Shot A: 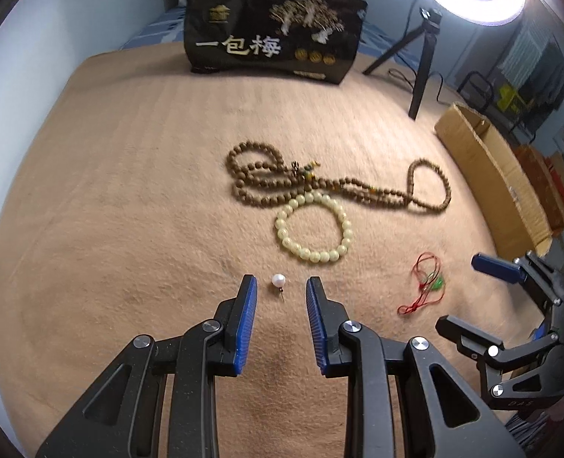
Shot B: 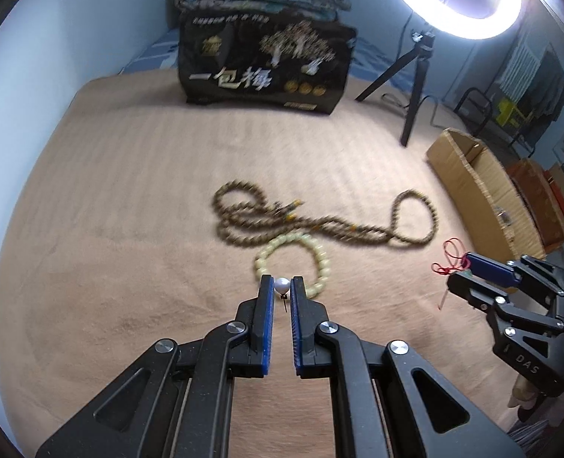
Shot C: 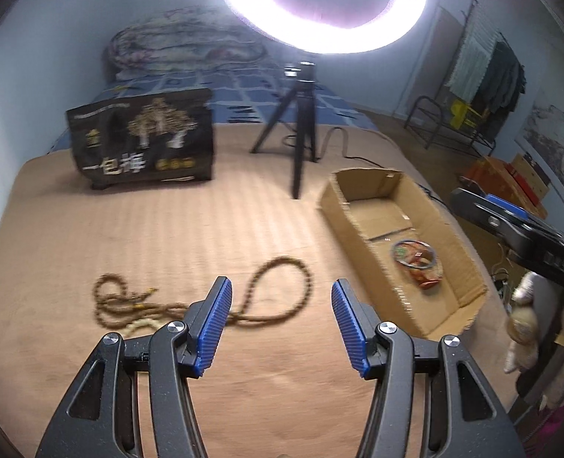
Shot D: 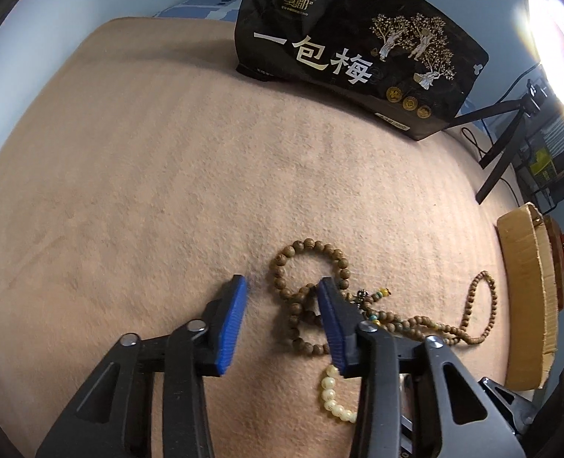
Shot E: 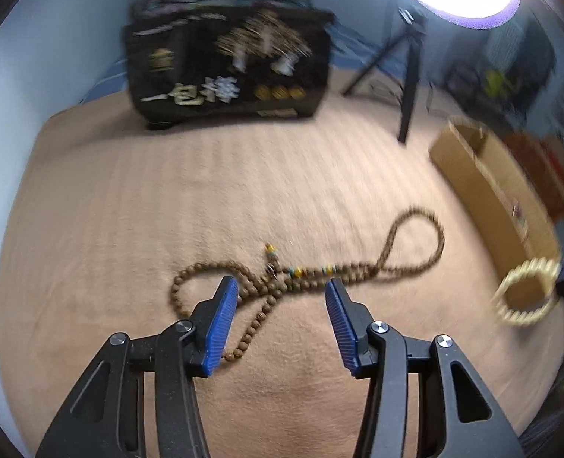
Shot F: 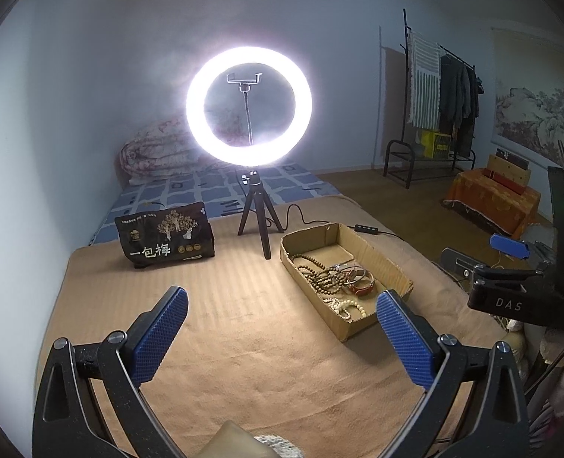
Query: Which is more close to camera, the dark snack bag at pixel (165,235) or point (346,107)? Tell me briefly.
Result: The dark snack bag at pixel (165,235) is closest.
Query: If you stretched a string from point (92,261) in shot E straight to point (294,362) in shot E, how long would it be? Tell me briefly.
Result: My estimate is 18.7 centimeters.
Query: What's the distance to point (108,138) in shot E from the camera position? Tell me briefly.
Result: 22.4 centimeters or so.
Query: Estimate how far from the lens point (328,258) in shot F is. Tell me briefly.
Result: The camera is 53.2 centimeters from point (328,258) in shot F.
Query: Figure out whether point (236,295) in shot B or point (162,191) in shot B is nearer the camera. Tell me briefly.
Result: Point (236,295) in shot B sits closer.
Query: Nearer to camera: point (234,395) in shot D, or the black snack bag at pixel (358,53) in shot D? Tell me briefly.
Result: Point (234,395) in shot D is closer to the camera.
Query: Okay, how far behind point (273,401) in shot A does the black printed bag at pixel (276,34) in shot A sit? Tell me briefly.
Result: Looks like 9.8 centimeters.
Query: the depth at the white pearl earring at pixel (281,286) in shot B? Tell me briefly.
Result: The white pearl earring at pixel (281,286) in shot B sits about 11.9 centimeters away.
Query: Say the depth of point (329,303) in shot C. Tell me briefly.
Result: About 25.0 centimeters.
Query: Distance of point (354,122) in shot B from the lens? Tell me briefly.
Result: About 32.1 centimeters from the camera.
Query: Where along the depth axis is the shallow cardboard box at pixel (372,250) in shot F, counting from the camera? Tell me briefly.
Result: Maybe 47.3 centimeters.
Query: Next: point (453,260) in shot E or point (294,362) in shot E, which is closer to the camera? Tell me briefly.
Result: That's point (294,362) in shot E.
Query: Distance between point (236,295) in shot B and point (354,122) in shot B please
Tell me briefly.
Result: About 30.5 centimeters apart.
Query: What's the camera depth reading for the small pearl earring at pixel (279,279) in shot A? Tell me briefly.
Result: The small pearl earring at pixel (279,279) in shot A sits about 14.9 centimeters away.
